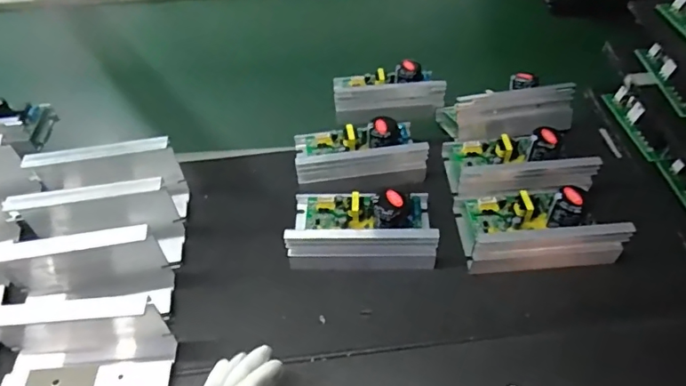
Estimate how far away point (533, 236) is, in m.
0.42
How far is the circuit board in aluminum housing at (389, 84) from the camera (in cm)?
60.5
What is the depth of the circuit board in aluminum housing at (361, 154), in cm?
51.4
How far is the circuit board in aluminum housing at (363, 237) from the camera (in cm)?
45.4
